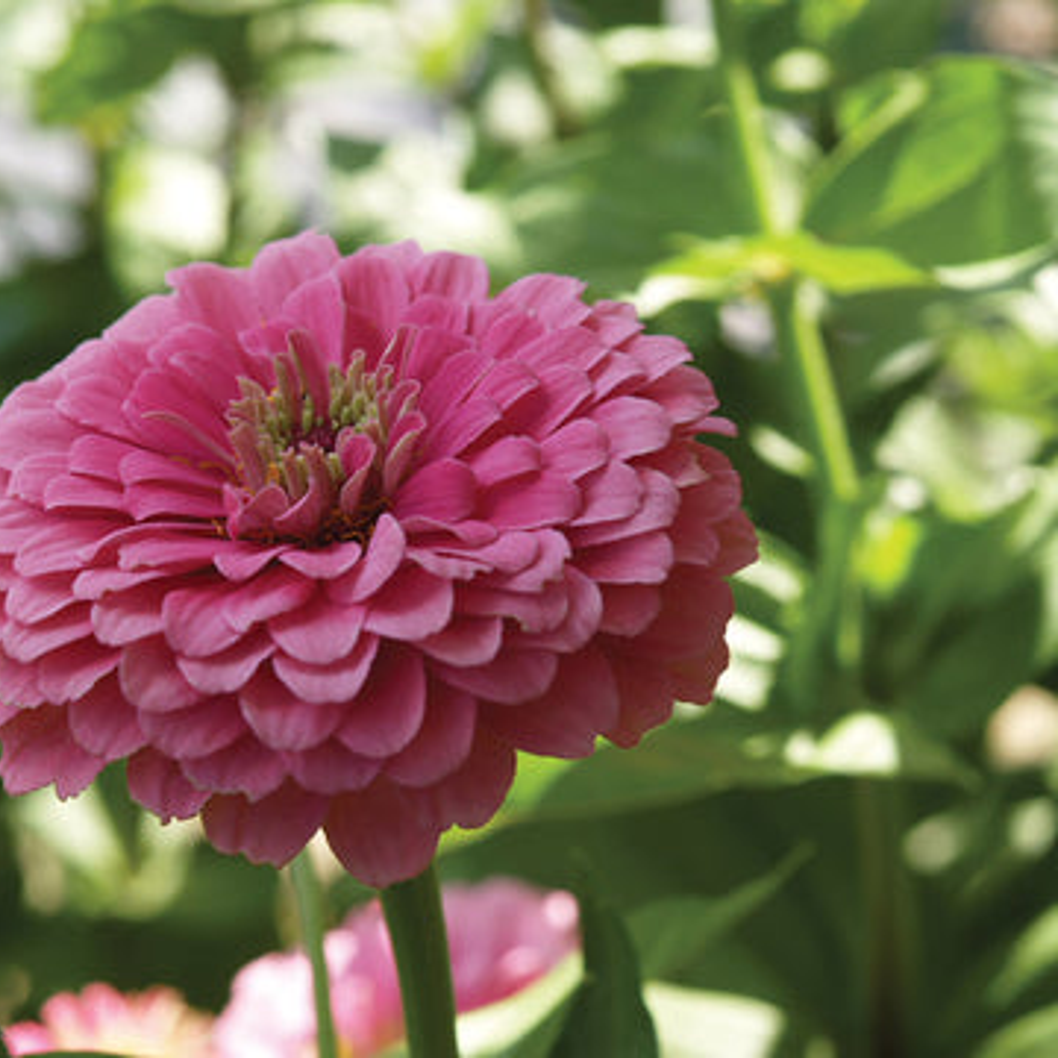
Depth reading at the pink petal at [565, 709]? Answer: Approximately 9.7in.
Can you tell if the small central florets is more than 20in away from the camera? Answer: Nope.
From the camera, how far is the pink zinnia flower at [342, 548]? Answer: Approximately 10.2in.
Looking at this photo, what's the depth of the green leaf at [730, 765]? Answer: Approximately 14.3in.
